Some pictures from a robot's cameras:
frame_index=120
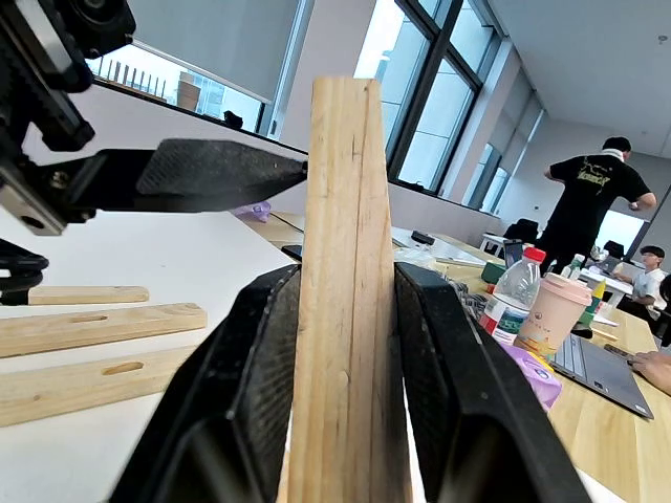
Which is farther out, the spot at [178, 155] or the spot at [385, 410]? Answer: spot at [178, 155]
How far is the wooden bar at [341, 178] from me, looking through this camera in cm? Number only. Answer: 10.3
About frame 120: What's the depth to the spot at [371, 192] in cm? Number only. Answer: 10.1
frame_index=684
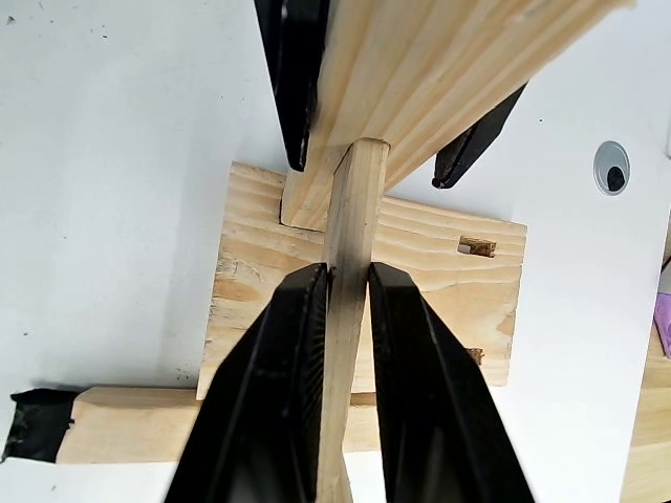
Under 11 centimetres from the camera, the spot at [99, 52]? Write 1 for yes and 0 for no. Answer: 0
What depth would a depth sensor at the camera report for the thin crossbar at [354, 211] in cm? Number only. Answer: 10.3
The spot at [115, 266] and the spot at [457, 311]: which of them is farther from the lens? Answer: spot at [457, 311]
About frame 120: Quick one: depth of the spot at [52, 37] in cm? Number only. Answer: 9.4
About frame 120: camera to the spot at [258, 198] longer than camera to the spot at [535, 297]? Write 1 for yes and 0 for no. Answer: 0
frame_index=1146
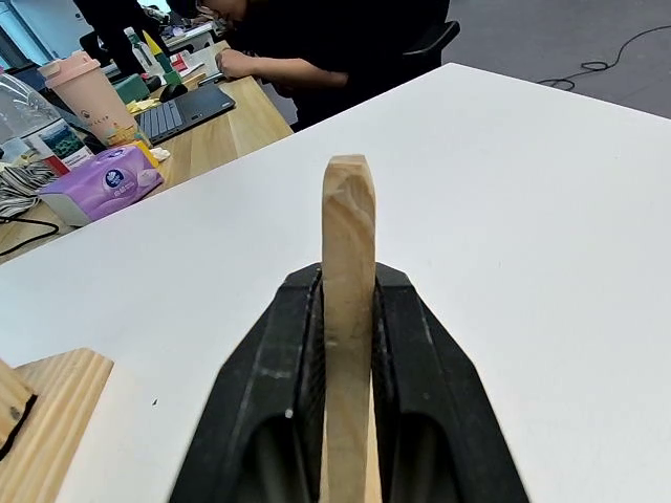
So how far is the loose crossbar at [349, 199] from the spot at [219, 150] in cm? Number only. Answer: 50.2
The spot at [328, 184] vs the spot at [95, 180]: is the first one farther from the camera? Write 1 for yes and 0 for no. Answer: 0
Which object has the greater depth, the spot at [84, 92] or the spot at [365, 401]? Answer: spot at [84, 92]
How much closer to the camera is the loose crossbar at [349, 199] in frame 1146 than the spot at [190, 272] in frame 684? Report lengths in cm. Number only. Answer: 11.8
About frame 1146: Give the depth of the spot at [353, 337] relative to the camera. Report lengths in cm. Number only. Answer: 8.0
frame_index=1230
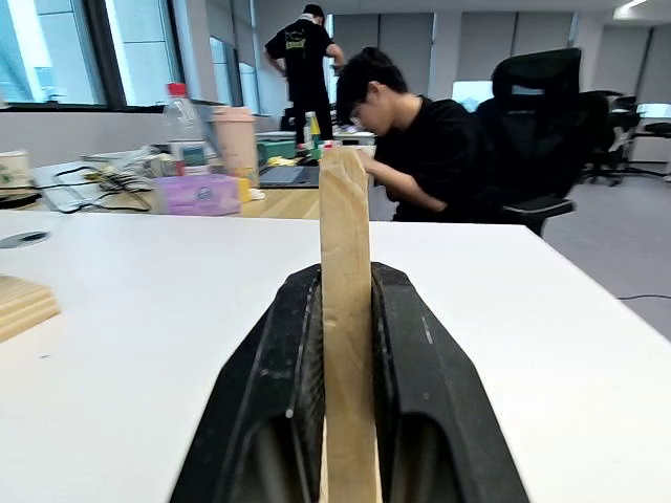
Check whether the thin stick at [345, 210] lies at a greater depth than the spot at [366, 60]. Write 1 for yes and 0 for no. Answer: 0
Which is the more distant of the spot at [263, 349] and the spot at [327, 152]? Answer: spot at [327, 152]
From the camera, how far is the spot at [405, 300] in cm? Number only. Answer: 7.2
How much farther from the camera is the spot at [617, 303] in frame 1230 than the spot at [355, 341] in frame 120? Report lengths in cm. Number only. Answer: 18.4
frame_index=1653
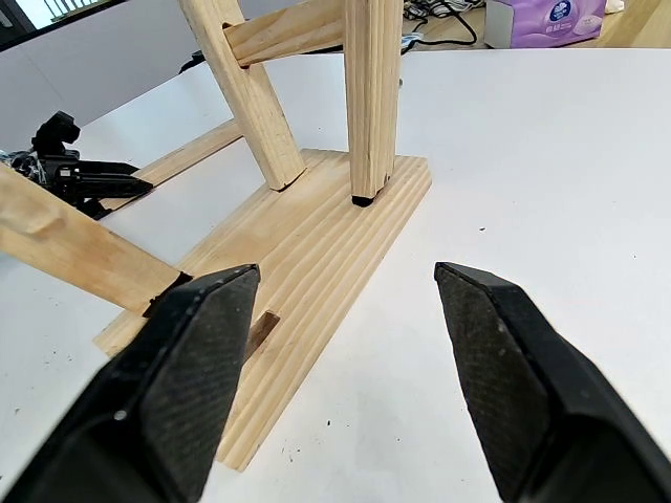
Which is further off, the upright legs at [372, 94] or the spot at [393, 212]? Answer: spot at [393, 212]
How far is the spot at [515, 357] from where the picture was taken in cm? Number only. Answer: 5.8
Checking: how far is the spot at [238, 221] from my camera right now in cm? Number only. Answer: 27.8
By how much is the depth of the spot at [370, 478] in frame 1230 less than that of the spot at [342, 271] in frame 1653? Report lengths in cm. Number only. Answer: 13.0
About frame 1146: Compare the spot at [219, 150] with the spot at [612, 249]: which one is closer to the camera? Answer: spot at [612, 249]
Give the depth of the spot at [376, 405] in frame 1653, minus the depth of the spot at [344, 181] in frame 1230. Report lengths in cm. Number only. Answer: 7.2
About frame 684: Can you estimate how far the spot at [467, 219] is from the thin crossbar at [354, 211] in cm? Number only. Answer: 14.2
